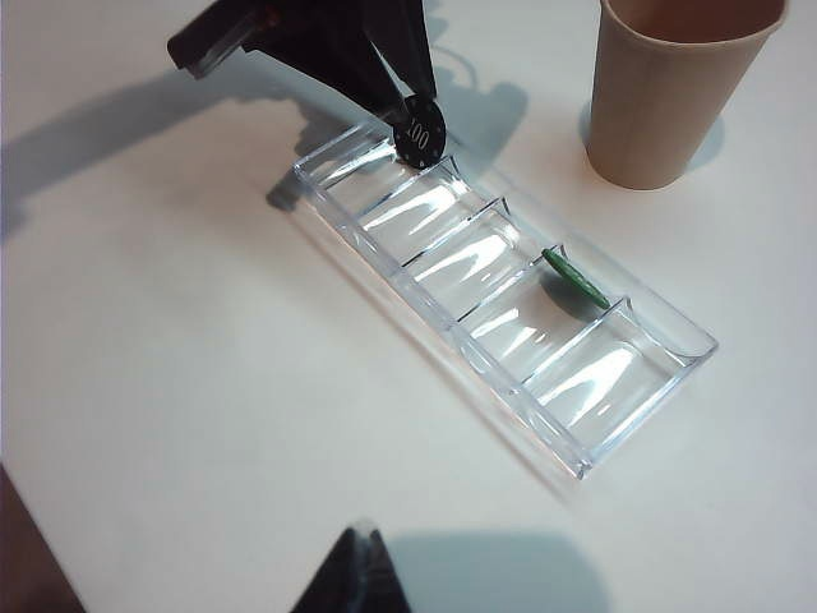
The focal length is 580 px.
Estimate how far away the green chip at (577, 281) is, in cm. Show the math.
True size: about 3.9 cm
Opposite edges: (543, 250), (607, 308)
Size in the image = sqrt((607 - 543)^2 + (308 - 250)^2) = 86 px
Depth = focal length * true size / size in the image = 580 * 3.9 / 86 = 26.3 cm
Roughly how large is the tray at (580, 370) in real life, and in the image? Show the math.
True size: about 22.8 cm
Opposite edges: (308, 155), (646, 415)
Size in the image = sqrt((646 - 308)^2 + (415 - 155)^2) = 426 px
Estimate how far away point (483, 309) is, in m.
0.280
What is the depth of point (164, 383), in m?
0.272
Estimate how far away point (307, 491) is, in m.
0.243
